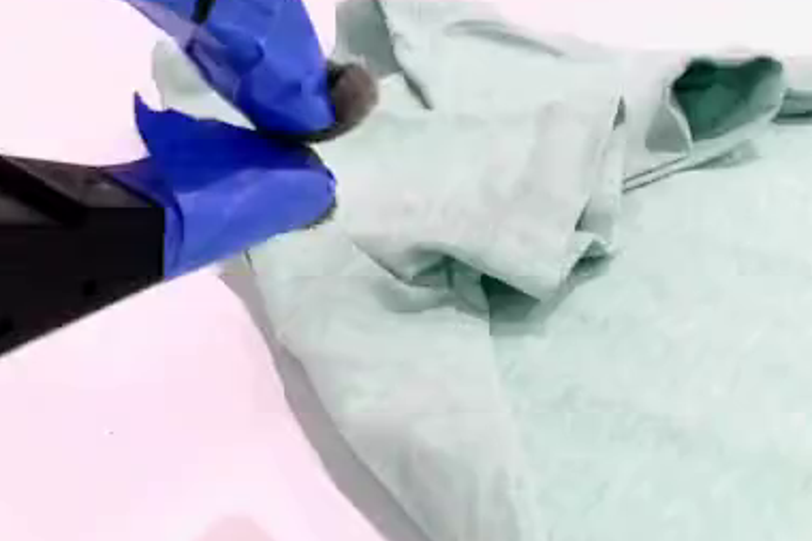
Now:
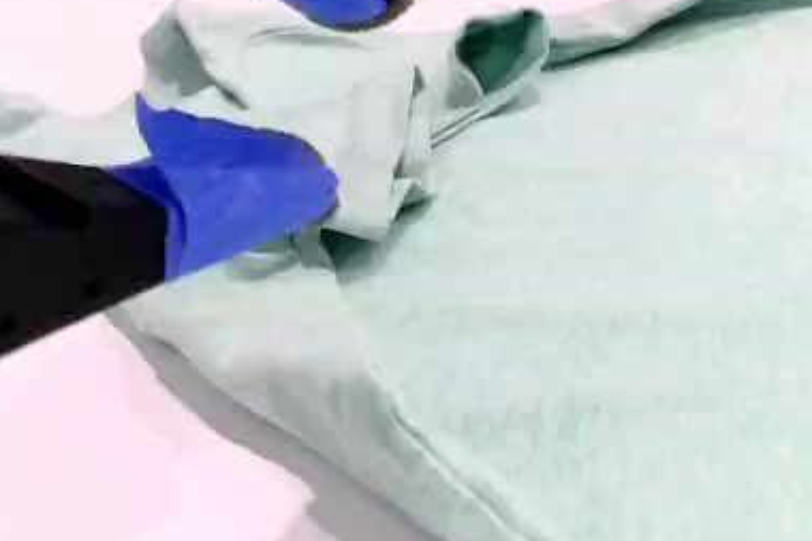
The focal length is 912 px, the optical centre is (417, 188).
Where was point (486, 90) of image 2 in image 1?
[696, 136]
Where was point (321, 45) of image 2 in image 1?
[520, 48]
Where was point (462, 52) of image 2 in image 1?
[676, 86]
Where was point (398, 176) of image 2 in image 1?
[580, 227]
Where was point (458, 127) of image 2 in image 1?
[656, 174]
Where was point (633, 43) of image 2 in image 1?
out of view
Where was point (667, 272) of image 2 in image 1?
out of view
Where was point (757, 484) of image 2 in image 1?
out of view
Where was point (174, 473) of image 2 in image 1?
[287, 526]
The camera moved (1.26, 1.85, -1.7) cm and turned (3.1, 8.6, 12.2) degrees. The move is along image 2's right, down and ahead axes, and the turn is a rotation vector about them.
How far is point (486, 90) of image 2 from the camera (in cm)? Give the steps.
In image 1: (696, 136)
Lens distortion: too large to triangulate
Estimated depth ≈ 27.5 cm
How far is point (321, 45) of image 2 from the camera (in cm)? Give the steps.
In image 1: (520, 48)
Lens distortion: too large to triangulate
Estimated depth ≈ 33.3 cm
